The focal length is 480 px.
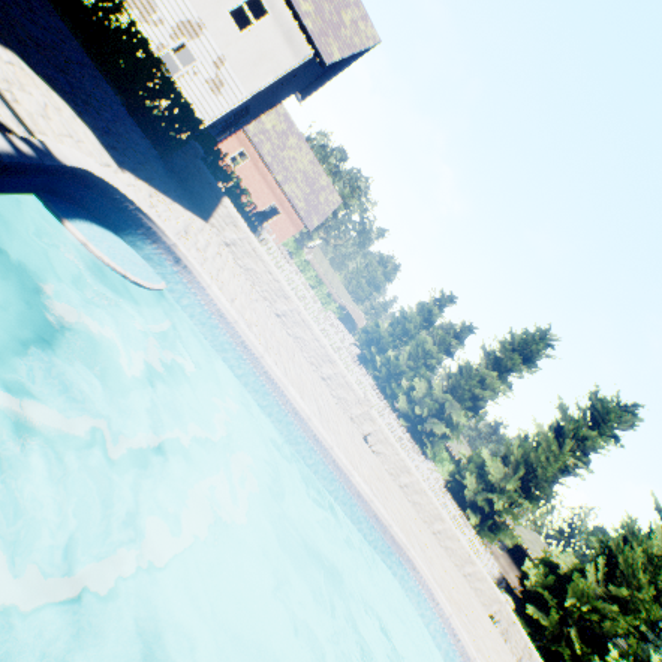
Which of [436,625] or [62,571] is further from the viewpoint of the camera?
[436,625]

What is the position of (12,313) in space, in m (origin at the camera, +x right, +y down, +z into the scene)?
(-3.51, -0.20, 5.46)

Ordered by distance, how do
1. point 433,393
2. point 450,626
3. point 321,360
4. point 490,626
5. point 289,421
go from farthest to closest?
point 433,393
point 490,626
point 321,360
point 450,626
point 289,421

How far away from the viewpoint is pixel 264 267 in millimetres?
13770

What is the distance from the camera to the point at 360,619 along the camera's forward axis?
11515 mm

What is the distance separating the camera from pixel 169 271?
854cm

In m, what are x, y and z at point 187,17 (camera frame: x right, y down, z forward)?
(-5.66, -12.51, 18.83)

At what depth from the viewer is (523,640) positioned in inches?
698

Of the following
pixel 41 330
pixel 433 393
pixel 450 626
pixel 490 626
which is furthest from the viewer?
pixel 433 393

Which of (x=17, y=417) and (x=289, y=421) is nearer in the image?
(x=17, y=417)

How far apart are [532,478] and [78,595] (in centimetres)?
2400

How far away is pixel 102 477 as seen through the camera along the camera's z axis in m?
6.74

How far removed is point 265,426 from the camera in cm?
981

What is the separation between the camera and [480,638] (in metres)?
13.0

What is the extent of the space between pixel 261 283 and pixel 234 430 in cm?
535

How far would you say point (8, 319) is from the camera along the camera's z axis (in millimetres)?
5372

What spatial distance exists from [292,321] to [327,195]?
108 ft

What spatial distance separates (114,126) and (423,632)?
12.9m

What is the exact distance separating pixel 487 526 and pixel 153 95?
81.8ft

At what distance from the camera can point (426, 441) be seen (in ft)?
108

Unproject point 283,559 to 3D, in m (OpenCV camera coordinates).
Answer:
(-1.01, 5.02, 10.85)

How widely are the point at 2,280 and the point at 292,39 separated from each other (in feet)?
60.0

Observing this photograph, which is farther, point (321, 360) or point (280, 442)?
point (321, 360)
